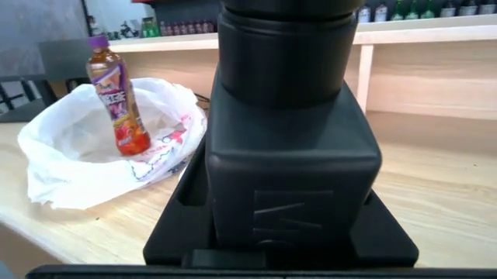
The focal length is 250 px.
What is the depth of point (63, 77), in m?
0.74
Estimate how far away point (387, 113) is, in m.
0.52
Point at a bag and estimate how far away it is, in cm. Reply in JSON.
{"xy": [81, 173], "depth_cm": 39.5}
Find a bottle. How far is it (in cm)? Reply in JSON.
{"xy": [106, 65], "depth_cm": 42.8}
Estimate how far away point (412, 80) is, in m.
0.47
